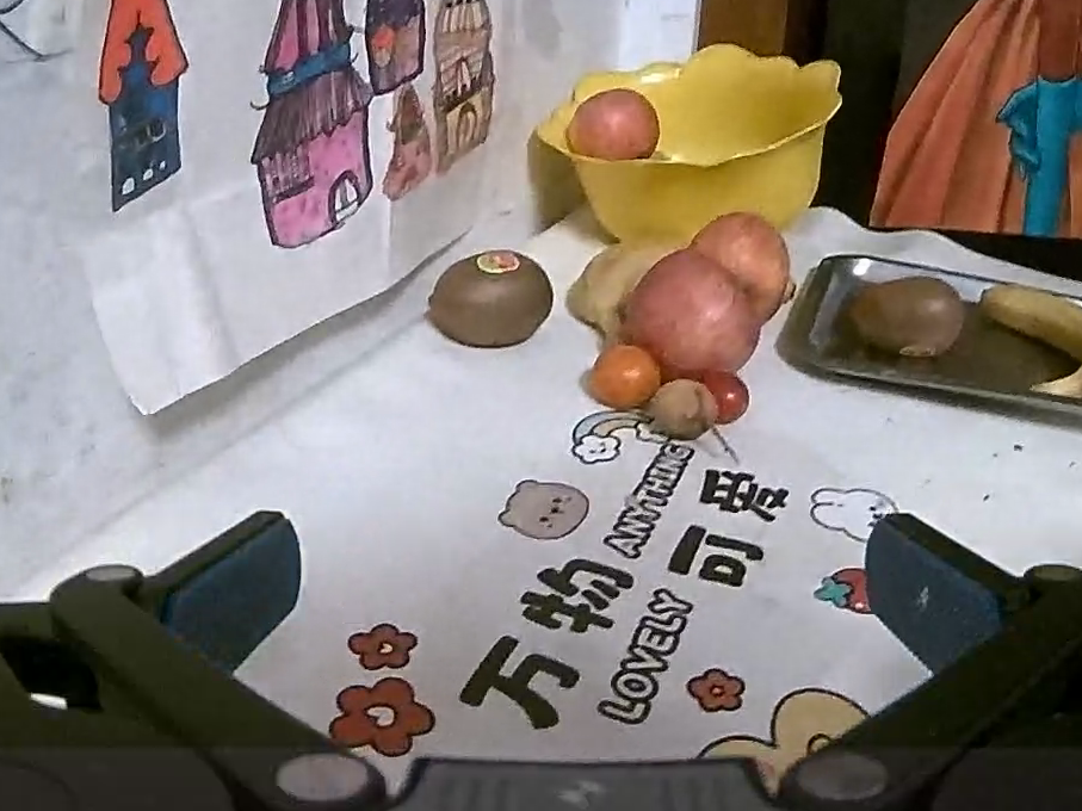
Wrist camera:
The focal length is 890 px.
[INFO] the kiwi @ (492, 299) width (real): 65 millimetres.
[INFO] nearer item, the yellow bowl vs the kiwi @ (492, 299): The kiwi.
